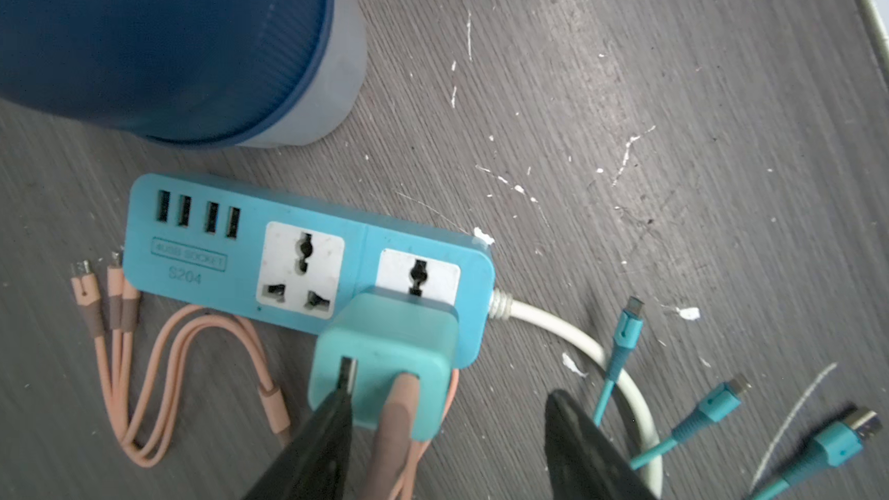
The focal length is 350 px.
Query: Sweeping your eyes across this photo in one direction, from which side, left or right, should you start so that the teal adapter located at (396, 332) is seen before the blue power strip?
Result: right
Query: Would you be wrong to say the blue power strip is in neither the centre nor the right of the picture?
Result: no
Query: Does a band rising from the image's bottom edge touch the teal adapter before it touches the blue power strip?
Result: yes
